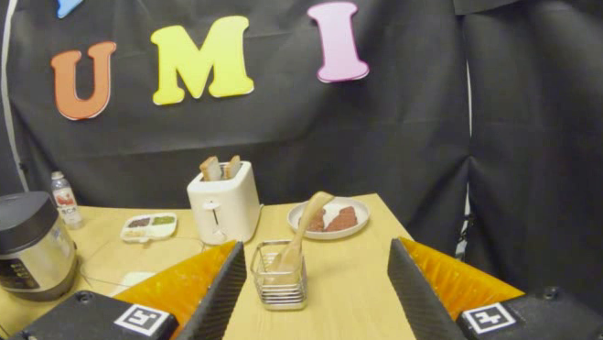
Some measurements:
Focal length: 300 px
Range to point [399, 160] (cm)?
Approximately 99.6 centimeters

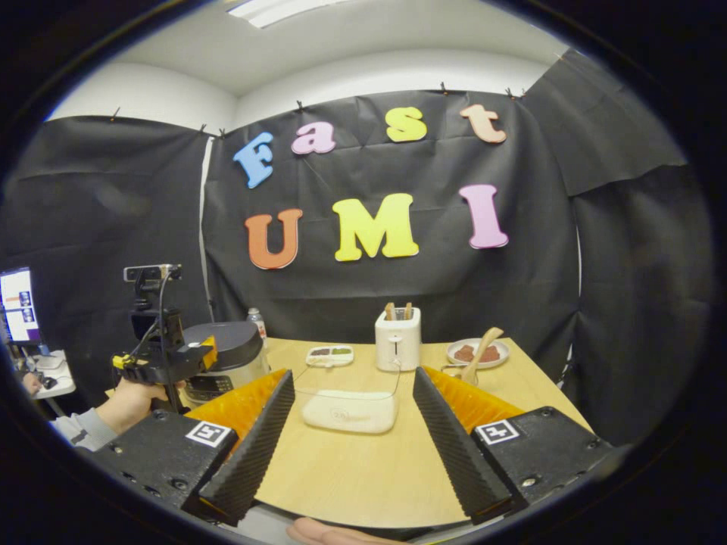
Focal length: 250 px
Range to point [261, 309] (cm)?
Approximately 110.1 centimeters

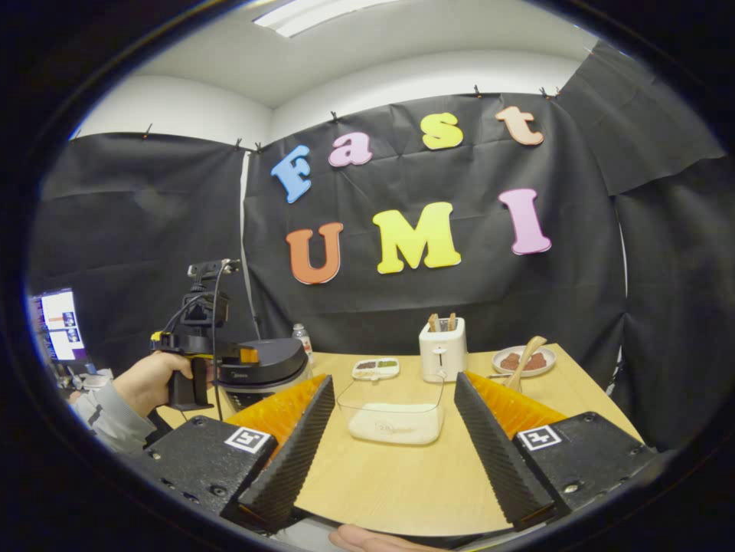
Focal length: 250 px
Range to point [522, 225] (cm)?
Approximately 83.8 centimeters

